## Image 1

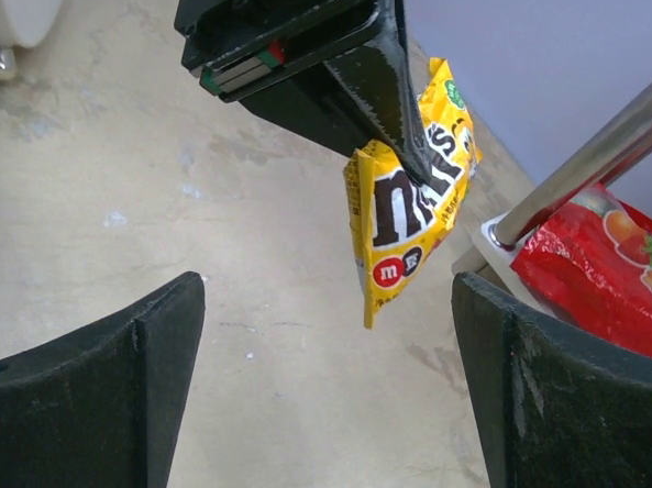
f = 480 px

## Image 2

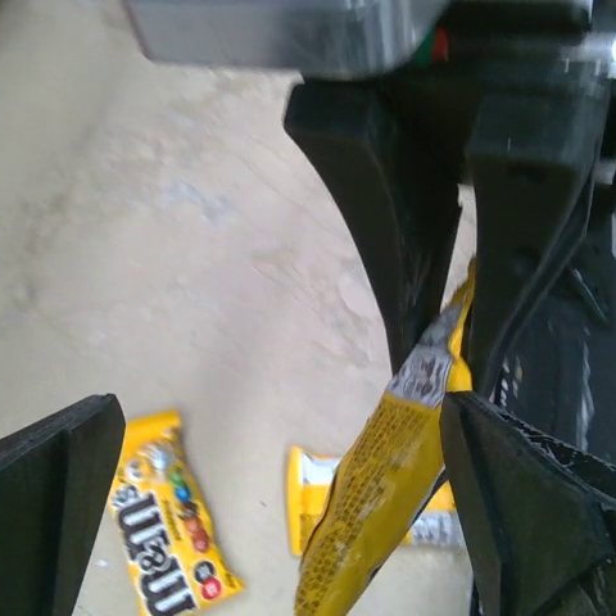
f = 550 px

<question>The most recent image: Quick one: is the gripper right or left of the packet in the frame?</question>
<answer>right</answer>
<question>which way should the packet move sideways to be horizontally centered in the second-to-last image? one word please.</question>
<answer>left</answer>
